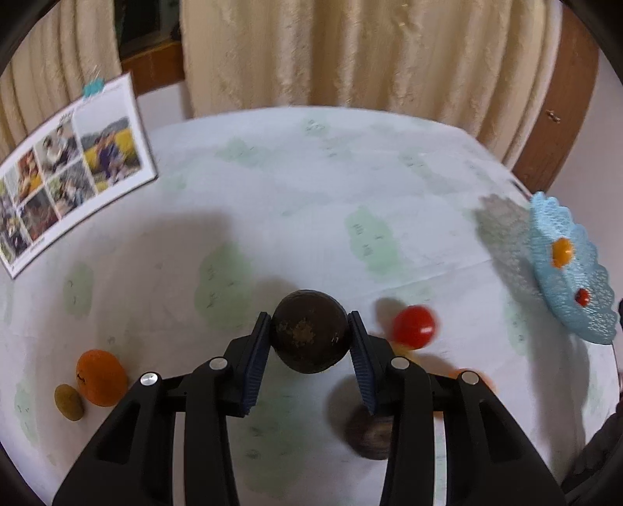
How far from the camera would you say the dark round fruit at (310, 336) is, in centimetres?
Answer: Roughly 10.2 cm.
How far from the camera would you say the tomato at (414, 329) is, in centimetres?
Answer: Roughly 12.6 cm.
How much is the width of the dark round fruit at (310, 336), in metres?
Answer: Around 0.039 m, I'd say.
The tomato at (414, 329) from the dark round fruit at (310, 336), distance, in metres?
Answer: Around 0.066 m, point to point.
